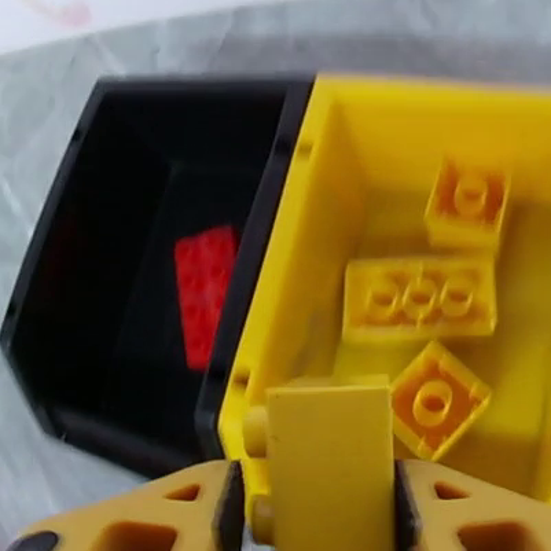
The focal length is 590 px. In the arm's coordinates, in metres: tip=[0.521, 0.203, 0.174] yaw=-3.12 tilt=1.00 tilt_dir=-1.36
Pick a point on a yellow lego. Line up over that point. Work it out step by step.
Yellow lego: at (329, 448)
Going straight down, the gripper lands at: (324, 485)
Error right in the image ≈ 0.004 m
Error up in the image ≈ 0.006 m
Image right, in the arm's axes = (cos(yaw), sin(yaw)) = (cos(-3.12), sin(-3.12)) = (-1.000, -0.022)
Image up, in the arm's axes = (-sin(yaw), cos(yaw)) = (0.022, -1.000)
Move = error right * image right + error up * image up = 0.004 * (-1.000, -0.022) + 0.006 * (0.022, -1.000) = (-0.004, -0.006) m
Target = tip + move = (0.521, 0.203) + (-0.004, -0.006) = (0.517, 0.197) m
Distance to move = sqrt((-0.004)^2 + (-0.006)^2) = 0.007 m
Lined up already (within 0.02 m)? 0.007 < 0.02, so yes
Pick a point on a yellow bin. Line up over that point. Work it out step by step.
Yellow bin: at (462, 111)
Going straight down, the gripper lands at: (324, 485)
Error right in the image ≈ 0.034 m
Error up in the image ≈ 0.131 m
Image right, in the arm's axes = (cos(yaw), sin(yaw)) = (cos(-3.12), sin(-3.12)) = (-1.000, -0.022)
Image up, in the arm's axes = (-sin(yaw), cos(yaw)) = (0.022, -1.000)
Move = error right * image right + error up * image up = 0.034 * (-1.000, -0.022) + 0.131 * (0.022, -1.000) = (-0.031, -0.132) m
Target = tip + move = (0.521, 0.203) + (-0.031, -0.132) = (0.490, 0.071) m
Distance to move = sqrt((-0.031)^2 + (-0.132)^2) = 0.136 m
Lined up already (within 0.02 m)? 0.136 >= 0.02, so no
